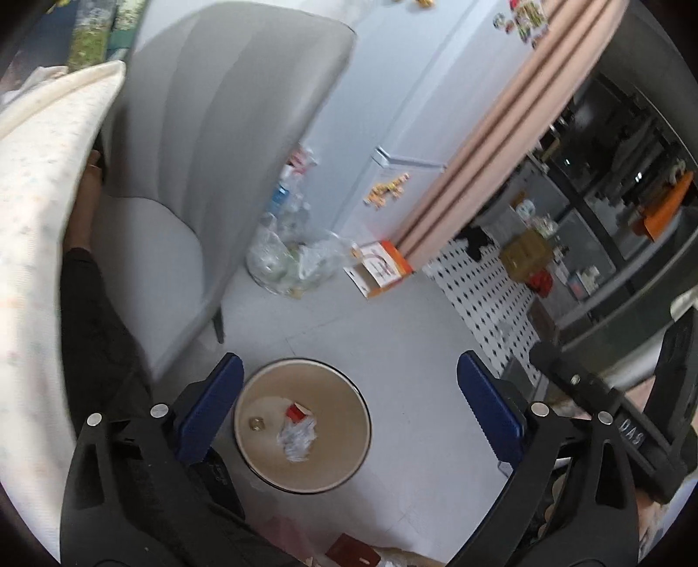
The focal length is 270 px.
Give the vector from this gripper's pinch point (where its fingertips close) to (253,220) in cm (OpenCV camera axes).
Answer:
(-12.5, -11.2, 20.2)

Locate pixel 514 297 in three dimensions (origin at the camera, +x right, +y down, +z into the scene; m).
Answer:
(1.393, 0.151, 1.940)

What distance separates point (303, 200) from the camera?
1.058 meters

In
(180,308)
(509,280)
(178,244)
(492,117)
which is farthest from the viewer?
(509,280)

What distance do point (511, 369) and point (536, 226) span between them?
5.091 ft

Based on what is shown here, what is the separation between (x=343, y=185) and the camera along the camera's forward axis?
3.025 feet

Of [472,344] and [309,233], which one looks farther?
[472,344]

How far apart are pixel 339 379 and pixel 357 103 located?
2.718 feet

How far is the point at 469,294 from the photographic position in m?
1.613

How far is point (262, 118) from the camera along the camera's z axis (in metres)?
0.290

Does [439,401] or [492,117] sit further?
[439,401]

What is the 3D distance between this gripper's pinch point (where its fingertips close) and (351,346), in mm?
913

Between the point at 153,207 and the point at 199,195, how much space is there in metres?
0.150

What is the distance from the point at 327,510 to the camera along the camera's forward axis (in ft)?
1.982

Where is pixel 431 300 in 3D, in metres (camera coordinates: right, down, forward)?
(0.445, 0.113, 1.394)

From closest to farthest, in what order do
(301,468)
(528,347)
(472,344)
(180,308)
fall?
(180,308) → (301,468) → (472,344) → (528,347)

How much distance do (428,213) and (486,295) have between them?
2.949 feet

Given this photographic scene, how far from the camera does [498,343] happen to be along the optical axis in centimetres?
145.9

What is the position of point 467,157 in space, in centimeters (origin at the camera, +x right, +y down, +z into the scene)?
(50.6, -52.0, 98.1)

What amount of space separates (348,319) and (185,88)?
0.958 m

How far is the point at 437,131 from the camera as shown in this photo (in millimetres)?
780

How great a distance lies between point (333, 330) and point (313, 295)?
168 mm

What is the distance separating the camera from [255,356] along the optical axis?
0.824 metres

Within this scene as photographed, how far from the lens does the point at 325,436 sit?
0.544 m

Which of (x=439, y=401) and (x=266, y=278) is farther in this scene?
(x=439, y=401)

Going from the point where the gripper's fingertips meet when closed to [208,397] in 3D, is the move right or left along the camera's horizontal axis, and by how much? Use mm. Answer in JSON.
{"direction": "left", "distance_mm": 47}

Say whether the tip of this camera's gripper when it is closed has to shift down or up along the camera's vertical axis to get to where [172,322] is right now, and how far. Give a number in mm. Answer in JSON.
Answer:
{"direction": "down", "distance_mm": 34}
